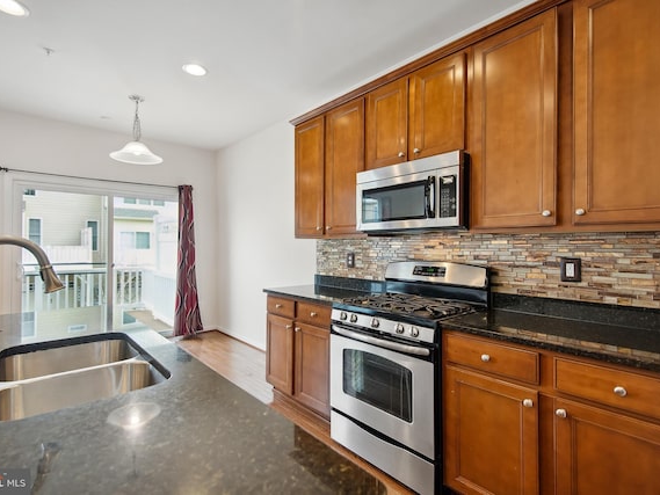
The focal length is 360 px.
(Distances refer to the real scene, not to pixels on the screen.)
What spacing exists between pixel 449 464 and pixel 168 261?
14.8 feet

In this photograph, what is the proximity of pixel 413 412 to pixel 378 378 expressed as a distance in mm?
258

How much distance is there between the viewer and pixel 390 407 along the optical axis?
197cm

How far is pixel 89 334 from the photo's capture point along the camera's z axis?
1441 mm

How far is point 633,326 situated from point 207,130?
4275 mm

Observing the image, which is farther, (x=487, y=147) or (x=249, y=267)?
(x=249, y=267)

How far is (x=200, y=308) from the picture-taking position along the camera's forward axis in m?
5.04

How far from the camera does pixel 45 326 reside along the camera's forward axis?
160 centimetres

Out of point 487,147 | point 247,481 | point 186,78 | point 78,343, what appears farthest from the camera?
point 186,78

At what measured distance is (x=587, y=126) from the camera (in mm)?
1619

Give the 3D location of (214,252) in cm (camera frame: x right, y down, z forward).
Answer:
(-171, 7, 524)

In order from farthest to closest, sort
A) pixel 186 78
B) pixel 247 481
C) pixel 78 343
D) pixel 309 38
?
1. pixel 186 78
2. pixel 309 38
3. pixel 78 343
4. pixel 247 481

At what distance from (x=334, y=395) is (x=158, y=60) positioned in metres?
2.71

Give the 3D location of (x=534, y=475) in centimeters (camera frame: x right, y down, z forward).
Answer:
(84, 94, 149)

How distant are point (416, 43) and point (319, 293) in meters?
1.90

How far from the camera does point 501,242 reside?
2.17 m

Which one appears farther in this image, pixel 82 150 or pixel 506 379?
pixel 82 150

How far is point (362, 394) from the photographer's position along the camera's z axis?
6.95 feet

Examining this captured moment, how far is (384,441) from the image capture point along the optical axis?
1995 millimetres

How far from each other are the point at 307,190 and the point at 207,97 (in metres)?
1.37

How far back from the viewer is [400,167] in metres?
2.29

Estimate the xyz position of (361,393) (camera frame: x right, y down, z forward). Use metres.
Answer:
(0.18, 0.86, 2.12)
